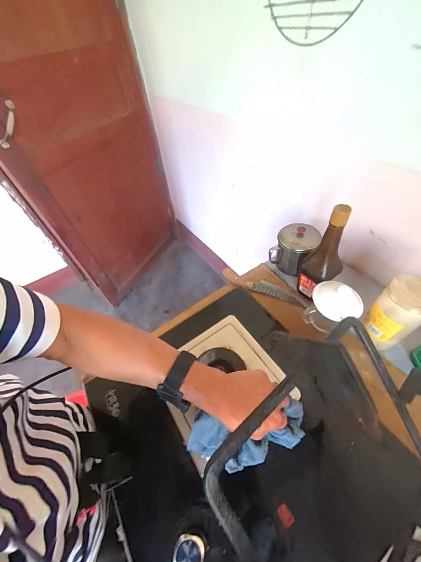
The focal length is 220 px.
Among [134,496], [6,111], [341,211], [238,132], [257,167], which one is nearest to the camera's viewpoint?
[341,211]

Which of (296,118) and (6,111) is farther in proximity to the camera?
(296,118)

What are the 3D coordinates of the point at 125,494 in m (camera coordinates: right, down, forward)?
(-0.185, 0.464, 0.489)

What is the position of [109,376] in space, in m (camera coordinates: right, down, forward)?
(-0.133, 0.125, 0.294)

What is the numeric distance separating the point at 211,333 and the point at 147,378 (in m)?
0.224

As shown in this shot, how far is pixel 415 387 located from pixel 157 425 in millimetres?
546

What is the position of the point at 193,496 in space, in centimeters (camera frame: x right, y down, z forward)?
(-3.6, 46.2, 48.4)

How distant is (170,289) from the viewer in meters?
1.692

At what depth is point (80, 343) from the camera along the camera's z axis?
0.894ft

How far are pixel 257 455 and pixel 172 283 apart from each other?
1.419 m

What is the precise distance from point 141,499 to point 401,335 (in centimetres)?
65.1

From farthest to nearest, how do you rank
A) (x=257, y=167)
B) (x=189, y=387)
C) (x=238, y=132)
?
1. (x=257, y=167)
2. (x=238, y=132)
3. (x=189, y=387)

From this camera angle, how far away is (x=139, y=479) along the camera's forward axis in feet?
1.664

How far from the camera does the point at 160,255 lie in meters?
1.734

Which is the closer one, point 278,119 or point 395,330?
point 395,330

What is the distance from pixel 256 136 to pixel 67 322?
1.297 meters

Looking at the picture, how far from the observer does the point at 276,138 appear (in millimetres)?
1198

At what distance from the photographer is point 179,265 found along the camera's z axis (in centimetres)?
170.4

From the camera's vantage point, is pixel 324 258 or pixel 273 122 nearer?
pixel 324 258

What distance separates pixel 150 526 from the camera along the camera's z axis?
457 millimetres

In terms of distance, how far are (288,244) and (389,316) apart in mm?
283

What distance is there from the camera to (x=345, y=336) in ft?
1.737

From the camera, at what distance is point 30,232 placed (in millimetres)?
1396
